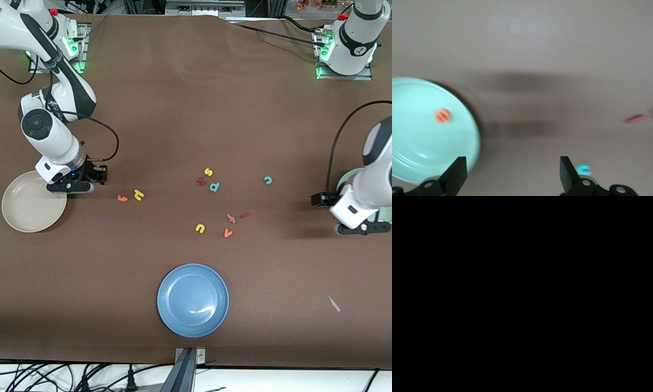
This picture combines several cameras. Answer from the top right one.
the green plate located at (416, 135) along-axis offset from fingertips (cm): 12.4
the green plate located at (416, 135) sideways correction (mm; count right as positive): -188
